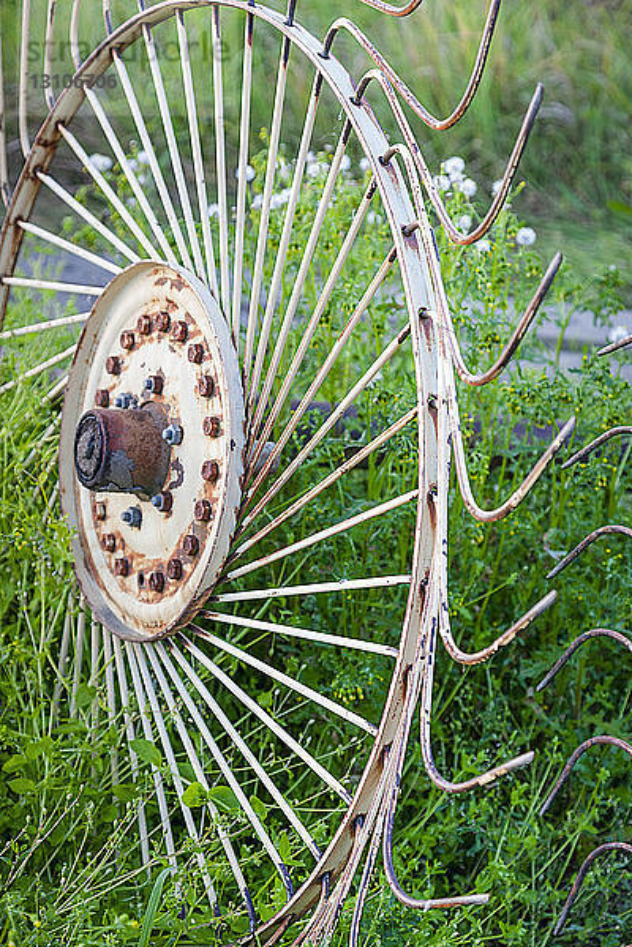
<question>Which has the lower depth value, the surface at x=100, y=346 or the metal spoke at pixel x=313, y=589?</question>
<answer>the metal spoke at pixel x=313, y=589</answer>
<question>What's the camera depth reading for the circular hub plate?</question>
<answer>6.8 feet</answer>
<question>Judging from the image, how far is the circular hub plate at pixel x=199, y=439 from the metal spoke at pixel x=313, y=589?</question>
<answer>0.8 feet</answer>
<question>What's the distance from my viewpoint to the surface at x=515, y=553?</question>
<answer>8.6 feet</answer>
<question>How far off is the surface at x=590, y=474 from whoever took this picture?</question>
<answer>8.1 feet</answer>
